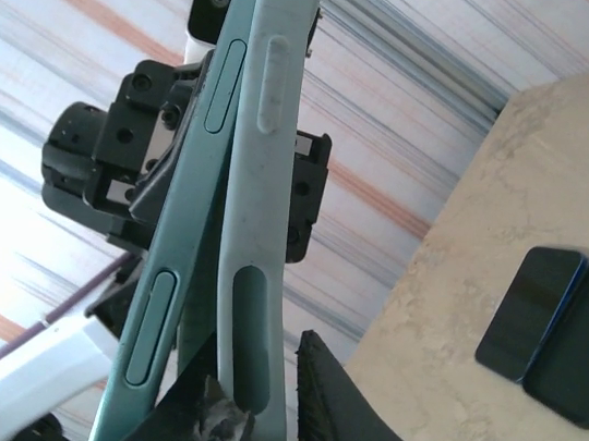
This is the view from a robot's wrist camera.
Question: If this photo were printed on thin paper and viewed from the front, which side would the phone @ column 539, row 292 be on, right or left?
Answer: right

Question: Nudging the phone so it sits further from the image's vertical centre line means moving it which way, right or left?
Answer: right

